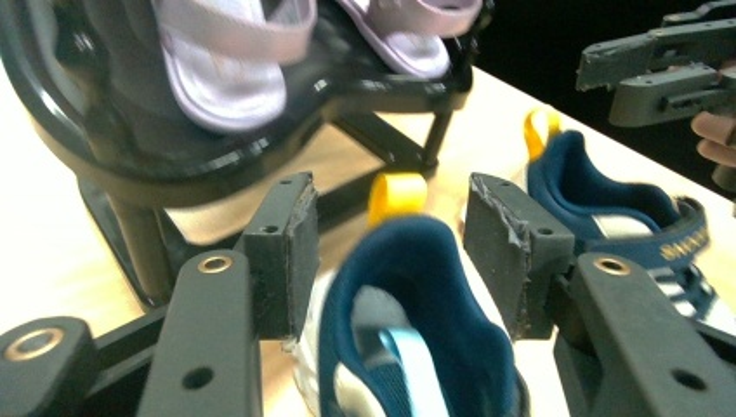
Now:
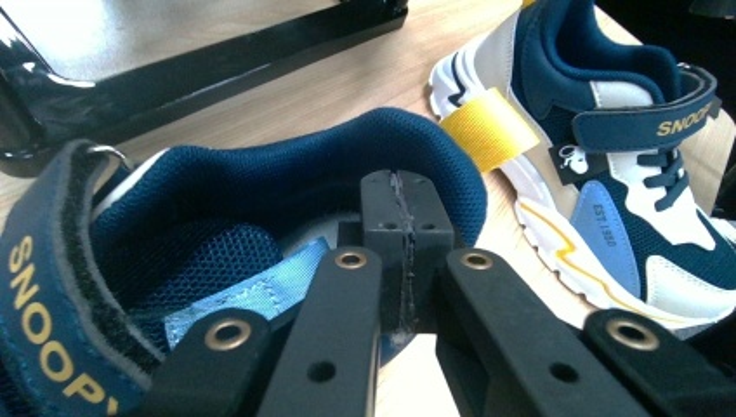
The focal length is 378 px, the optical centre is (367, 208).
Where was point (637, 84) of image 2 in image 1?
[634, 217]
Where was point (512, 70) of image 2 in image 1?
hidden
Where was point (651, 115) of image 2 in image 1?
[654, 243]
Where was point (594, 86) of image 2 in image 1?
[596, 219]
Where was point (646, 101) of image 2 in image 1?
[645, 231]
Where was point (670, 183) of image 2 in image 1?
[697, 300]
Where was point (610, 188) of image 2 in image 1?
hidden
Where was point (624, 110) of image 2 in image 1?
[628, 239]
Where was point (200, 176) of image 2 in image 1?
hidden
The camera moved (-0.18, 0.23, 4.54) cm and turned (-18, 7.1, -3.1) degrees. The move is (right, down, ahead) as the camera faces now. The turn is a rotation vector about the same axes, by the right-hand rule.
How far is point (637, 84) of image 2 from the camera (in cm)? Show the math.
Match in image 1: (634, 217)
Lens distortion: small
With the camera's turn undone = (634, 217) rotated by (18, -7.1, 3.1) degrees = (579, 112)
Shift in x = 579 - 637 = -58 px
Pixels from centre = 579 - 367 = 212 px
Depth = (focal length * move right - pixels from centre * move ahead) / shift = (378 * (-0.18) - 212 * 4.54) / (-58) = (-68.04 - 962.48) / (-58) = -1030.52 / (-58) = 17.8 cm
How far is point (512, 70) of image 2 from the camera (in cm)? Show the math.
Match in image 1: hidden, so can't triangulate
Depth by eye: about 21.0 cm
